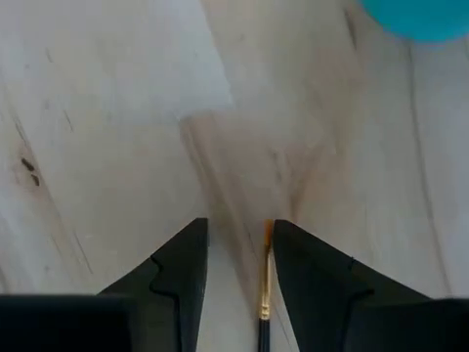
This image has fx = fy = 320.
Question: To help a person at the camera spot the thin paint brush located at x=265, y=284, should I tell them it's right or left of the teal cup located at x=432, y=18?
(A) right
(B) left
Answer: B

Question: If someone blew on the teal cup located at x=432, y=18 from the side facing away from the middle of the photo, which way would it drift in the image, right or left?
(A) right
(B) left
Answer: B

